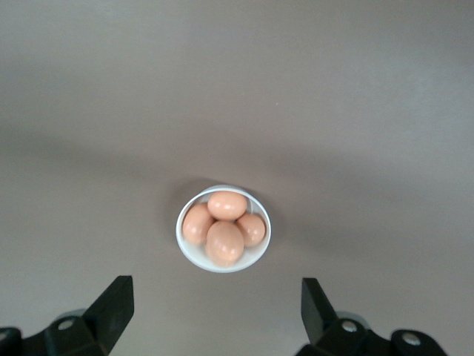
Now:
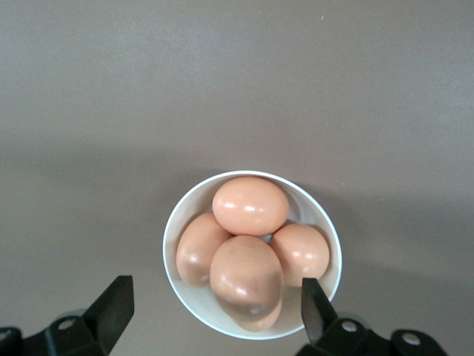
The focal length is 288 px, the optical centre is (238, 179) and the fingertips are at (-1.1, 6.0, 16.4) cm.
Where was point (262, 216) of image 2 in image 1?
[233, 211]
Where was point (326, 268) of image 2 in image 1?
[263, 237]
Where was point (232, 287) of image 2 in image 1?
[220, 247]
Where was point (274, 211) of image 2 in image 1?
[239, 208]
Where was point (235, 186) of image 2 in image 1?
[221, 195]
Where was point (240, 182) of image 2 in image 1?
[223, 193]
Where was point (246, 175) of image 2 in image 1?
[226, 189]
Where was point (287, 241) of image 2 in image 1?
[245, 224]
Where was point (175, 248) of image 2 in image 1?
[182, 222]
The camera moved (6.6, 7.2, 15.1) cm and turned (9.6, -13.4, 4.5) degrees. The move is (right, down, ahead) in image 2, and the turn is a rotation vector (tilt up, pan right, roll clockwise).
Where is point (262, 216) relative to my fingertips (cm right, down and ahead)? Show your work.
Same point in image 1: (233, 211)
Lens distortion: small
Without the rotation = (233, 211) rotated by (-9.6, 13.4, -4.5) degrees = (307, 260)
Disparity in x = 307 - 262 = 45 px
Pixels from centre = 307 - 238 = 69 px
Depth = (focal length · move right - pixels from centre · move ahead) / disparity = (288 · 6.6 - 69 · 15.1) / 45 = (1900.8 - 1041.9) / 45 = 858.9 / 45 = 19.1 cm
Right of the camera = (x - centre x) · depth / focal length = (262 - 238) · 19.1 / 288 = 1.6 cm
Down from the camera = (y - centre y) · depth / focal length = (216 - 179) · 19.1 / 288 = 2.5 cm
From the fingertips = (right, down, depth) - fingertips = (1.6, 2.5, 19.1) - (-1.1, 6.0, 16.4) = (2.7, -3.5, 2.7) cm
Between the fingers? no
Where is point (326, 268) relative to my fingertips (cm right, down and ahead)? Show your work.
Same point in image 1: (263, 237)
Lens distortion: small
Without the rotation = (263, 237) rotated by (-9.6, 13.4, -4.5) degrees = (344, 289)
Disparity in y = 289 - 268 = 21 px
Pixels from centre = 289 - 179 = 110 px
Depth = (focal length · move down - pixels from centre · move ahead) / disparity = (288 · 7.2 - 110 · 15.1) / 21 = (2073.6 - 1661) / 21 = 412.6 / 21 = 19.6 cm
Right of the camera = (x - centre x) · depth / focal length = (326 - 238) · 19.6 / 288 = 6.0 cm
Down from the camera = (y - centre y) · depth / focal length = (268 - 179) · 19.6 / 288 = 6.1 cm
From the fingertips = (right, down, depth) - fingertips = (6.0, 6.1, 19.6) - (-1.1, 6.0, 16.4) = (7.1, 0.1, 3.2) cm
Between the fingers? no
